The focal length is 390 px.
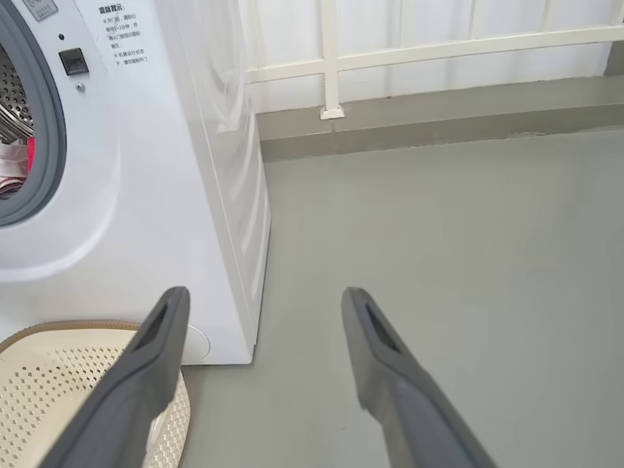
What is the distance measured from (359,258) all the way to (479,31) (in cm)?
79.4

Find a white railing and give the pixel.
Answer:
[460, 49]

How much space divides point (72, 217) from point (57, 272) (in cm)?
8.4

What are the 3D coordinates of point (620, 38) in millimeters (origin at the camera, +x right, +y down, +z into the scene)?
(815, -521, 1120)

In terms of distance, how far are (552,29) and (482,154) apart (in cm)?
42.9

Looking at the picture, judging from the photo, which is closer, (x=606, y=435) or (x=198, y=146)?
(x=198, y=146)

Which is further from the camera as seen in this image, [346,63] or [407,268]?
[346,63]

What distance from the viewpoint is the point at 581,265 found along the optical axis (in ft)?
2.352

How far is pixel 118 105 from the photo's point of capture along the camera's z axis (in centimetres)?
33.6

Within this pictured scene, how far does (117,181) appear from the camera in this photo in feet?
1.269

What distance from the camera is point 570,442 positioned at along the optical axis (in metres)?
0.480

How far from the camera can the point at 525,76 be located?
1.284 metres

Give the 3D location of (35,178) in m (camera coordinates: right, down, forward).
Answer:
(-0.309, -0.063, 0.394)

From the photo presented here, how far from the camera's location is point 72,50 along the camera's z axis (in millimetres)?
322

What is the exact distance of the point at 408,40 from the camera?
1.152 metres

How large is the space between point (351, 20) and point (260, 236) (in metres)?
0.757

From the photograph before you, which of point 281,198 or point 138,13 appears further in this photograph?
point 281,198

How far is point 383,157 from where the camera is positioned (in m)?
1.104
